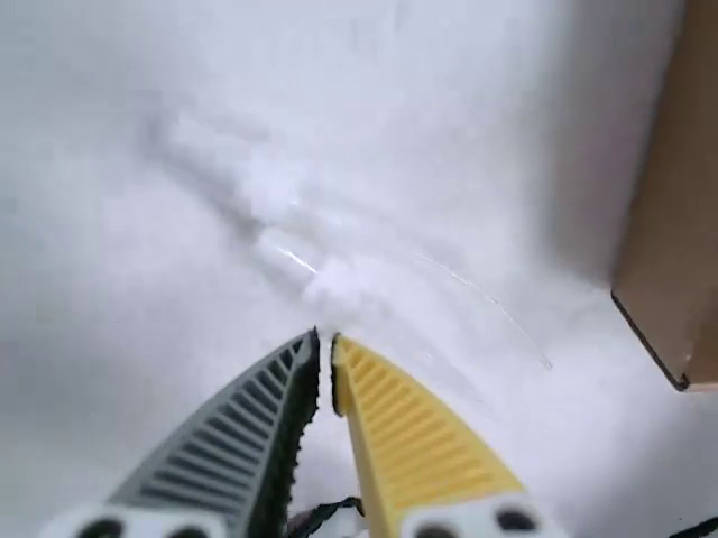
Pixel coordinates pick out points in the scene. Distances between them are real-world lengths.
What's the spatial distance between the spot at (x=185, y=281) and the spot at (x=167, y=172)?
Approx. 4.6 cm.
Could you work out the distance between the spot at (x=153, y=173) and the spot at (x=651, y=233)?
Approx. 17.5 cm.
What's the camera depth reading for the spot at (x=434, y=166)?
Approx. 17.8 cm.
